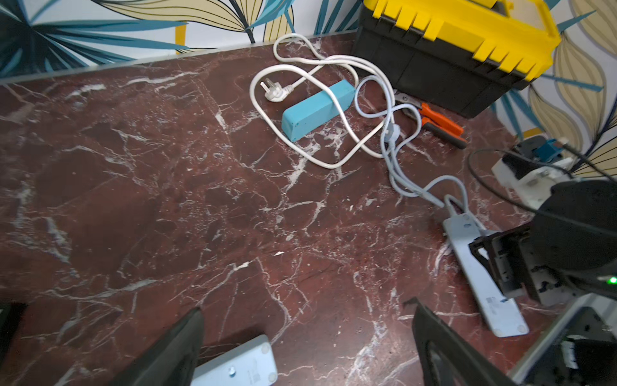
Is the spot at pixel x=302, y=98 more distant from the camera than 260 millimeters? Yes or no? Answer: Yes
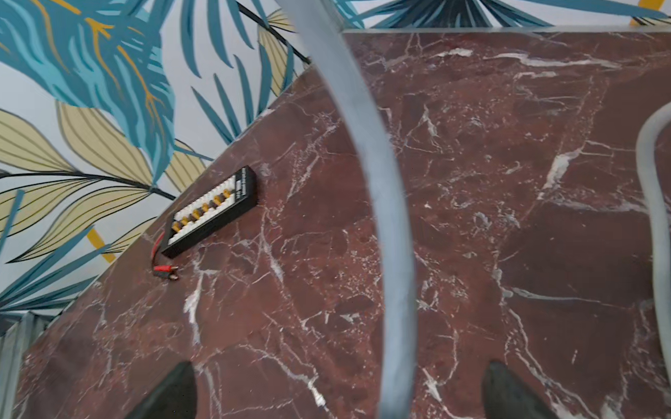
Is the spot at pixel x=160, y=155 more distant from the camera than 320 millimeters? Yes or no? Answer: Yes
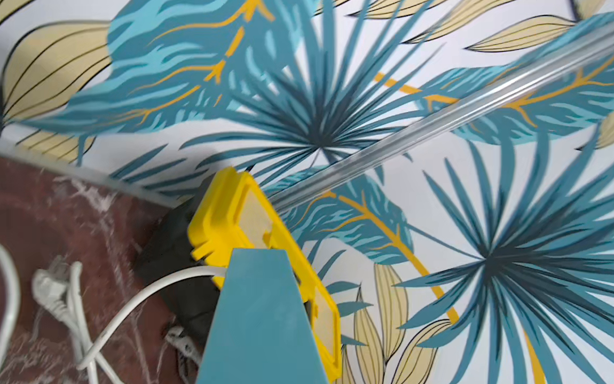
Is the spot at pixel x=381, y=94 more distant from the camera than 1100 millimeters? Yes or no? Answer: No
